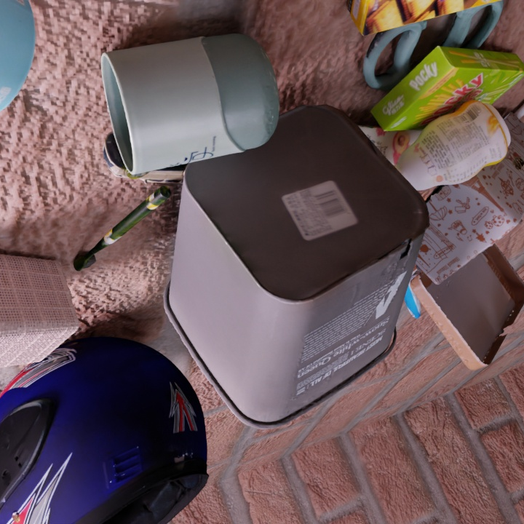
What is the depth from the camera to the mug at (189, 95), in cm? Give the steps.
Opposite edges: (110, 116), (276, 80)
True span across the view ≈ 12.2 cm
Apparent span = √((276 - 110)² + (116 - 80)²) = 170 px
Focal length ≈ 670 px
Depth = focal length × true span / apparent span = 670 × 12.2 / 170 = 48.1 cm
